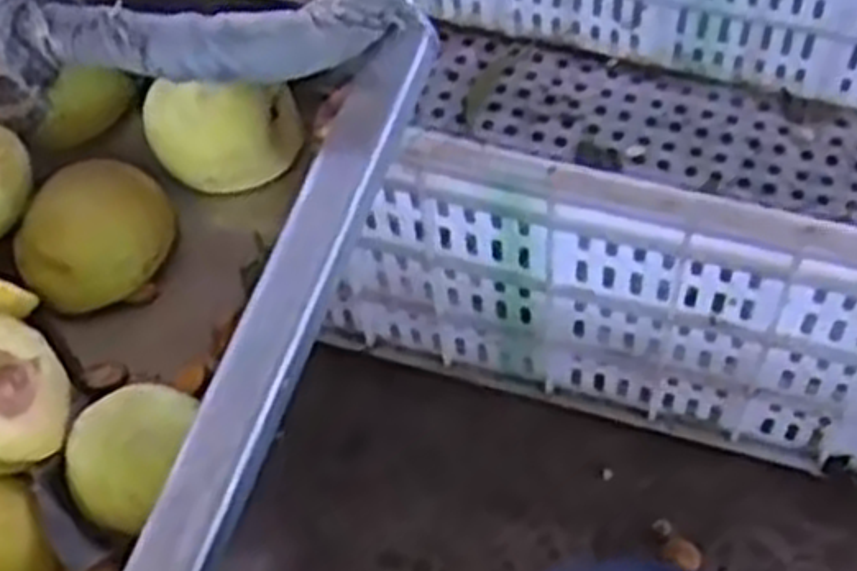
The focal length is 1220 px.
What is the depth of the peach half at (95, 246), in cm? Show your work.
Edges: (13, 237), (177, 237)
Actual size ≈ 6.3 cm
Apparent size = 177 − 13 = 164 px
Depth = focal length × actual size / apparent size = 1220 × 6.3 / 164 = 46.9 cm
